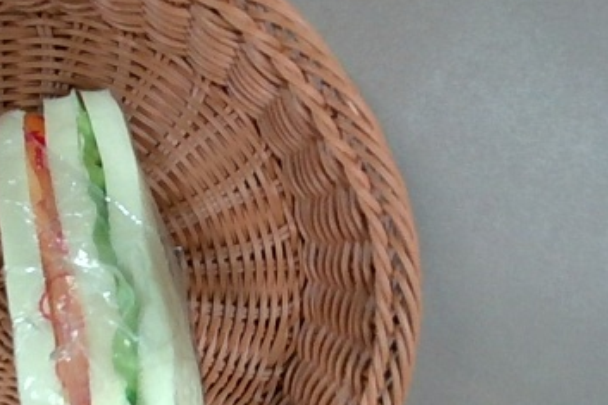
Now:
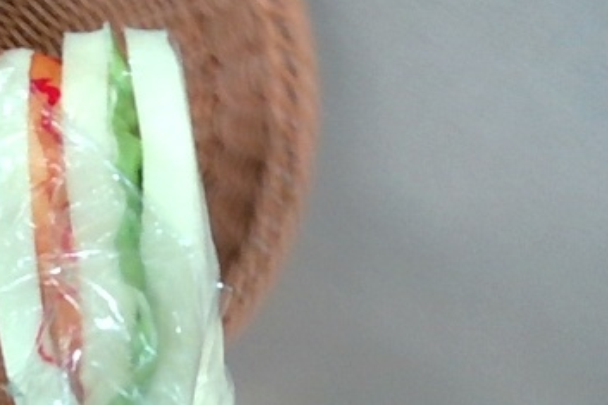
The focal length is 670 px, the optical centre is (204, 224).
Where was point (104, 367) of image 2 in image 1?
moved
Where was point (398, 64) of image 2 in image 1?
[487, 240]
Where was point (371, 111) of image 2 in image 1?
[458, 285]
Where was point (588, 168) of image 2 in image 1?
out of view
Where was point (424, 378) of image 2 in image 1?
out of view
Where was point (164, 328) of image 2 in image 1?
moved
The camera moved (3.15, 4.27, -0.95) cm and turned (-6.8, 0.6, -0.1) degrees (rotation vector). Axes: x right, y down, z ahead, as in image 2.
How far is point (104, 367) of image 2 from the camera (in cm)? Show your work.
In image 1: it moved, so can't triangulate
Depth ≈ 12.4 cm
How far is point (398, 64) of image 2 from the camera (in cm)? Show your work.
In image 1: (487, 240)
Lens distortion: small
Corrected for the turn = (487, 240) rotated by (6.8, -0.6, 0.1) degrees = (480, 161)
Shift in y = 161 - 64 = 97 px
Pixels from centre = 161 - 224 = -63 px
Depth = (focal length × move down - pixels from centre × move ahead) / shift = (670 × 4.27 - (-63) × (-0.95)) / 97 = (2860.9 - 59.85) / 97 = 2801.05 / 97 = 28.9 cm
